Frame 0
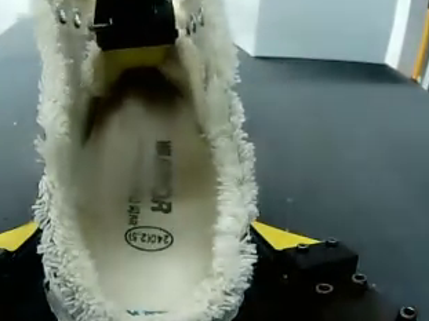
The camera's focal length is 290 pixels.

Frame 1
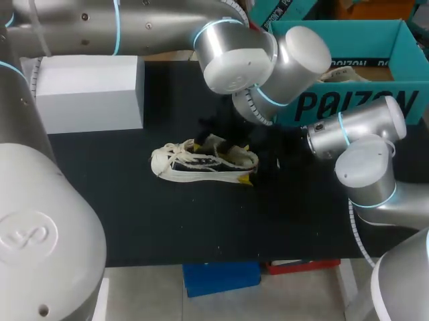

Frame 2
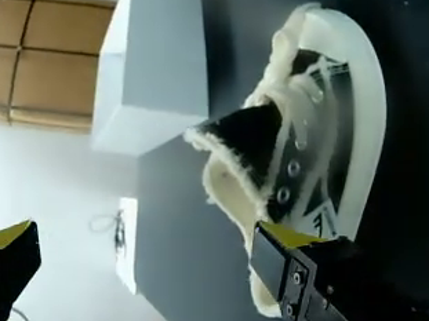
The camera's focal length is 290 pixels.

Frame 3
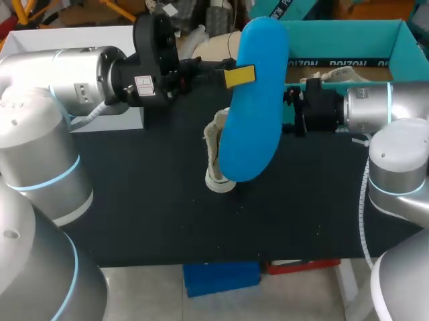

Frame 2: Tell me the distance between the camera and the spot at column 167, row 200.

58.7 centimeters

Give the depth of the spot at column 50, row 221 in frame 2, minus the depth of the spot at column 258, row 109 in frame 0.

110.2 centimeters

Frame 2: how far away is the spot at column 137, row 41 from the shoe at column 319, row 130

33.8 centimeters

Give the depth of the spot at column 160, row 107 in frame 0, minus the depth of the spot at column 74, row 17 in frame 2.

-121.6 centimeters

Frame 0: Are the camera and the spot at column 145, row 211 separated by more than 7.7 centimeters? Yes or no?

Yes

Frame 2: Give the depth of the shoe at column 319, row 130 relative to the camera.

18.8 centimeters

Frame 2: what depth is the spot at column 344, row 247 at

8.7 centimeters

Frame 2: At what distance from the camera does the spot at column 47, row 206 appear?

134.2 centimeters

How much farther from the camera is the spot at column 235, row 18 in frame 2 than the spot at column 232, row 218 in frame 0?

30.1 centimeters

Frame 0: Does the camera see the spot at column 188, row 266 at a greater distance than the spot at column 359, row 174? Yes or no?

No

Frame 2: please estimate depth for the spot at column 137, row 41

41.5 centimeters

